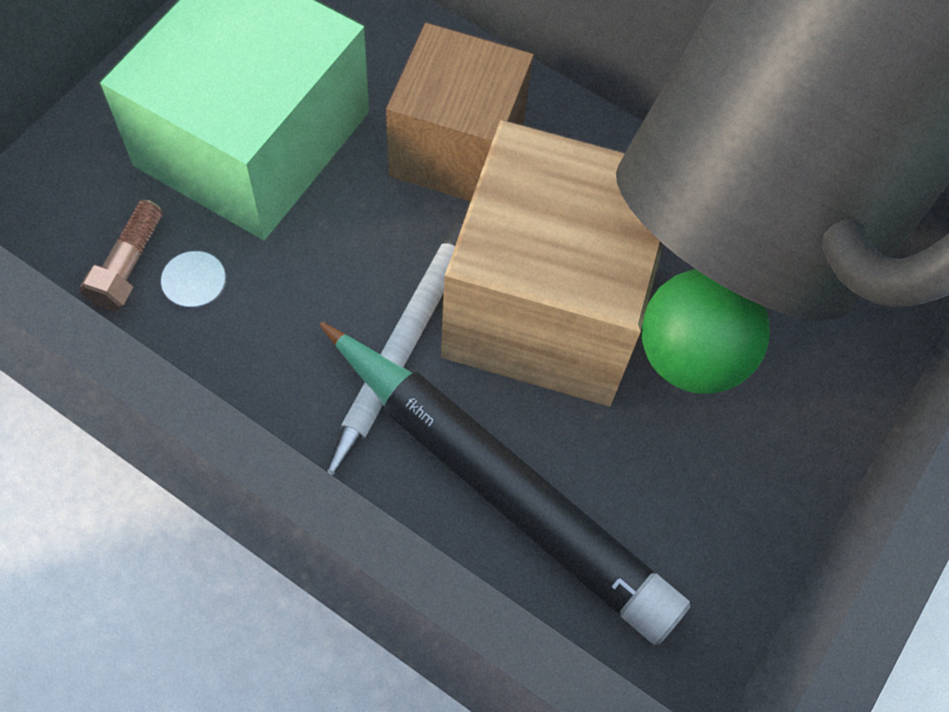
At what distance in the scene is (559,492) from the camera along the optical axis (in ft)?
1.002

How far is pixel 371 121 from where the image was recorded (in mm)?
368

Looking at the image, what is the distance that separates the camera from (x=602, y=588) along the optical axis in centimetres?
29.5

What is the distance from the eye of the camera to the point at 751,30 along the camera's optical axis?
0.239 m

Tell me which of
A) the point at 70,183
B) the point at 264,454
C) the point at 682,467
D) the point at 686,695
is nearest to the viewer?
the point at 264,454

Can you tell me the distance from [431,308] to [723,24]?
0.124 m

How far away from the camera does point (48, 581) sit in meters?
0.303

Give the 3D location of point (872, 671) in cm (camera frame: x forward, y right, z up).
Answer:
(22.8, 8.1, -6.4)

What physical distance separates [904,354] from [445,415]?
0.143 m

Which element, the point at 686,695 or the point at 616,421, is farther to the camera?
the point at 616,421

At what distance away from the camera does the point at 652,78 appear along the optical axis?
1.163 feet

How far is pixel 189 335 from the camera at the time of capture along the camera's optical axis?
1.091 ft

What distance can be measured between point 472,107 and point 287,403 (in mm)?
102

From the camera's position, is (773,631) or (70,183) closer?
(773,631)

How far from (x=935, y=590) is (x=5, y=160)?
30.7cm

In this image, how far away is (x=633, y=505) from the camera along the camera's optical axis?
0.316 meters

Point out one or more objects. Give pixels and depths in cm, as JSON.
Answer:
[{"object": "block", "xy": [241, 102], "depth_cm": 31.9}, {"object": "cube", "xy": [549, 267], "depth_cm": 28.8}]

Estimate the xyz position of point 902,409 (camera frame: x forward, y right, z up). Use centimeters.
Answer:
(33.2, 12.6, -1.6)
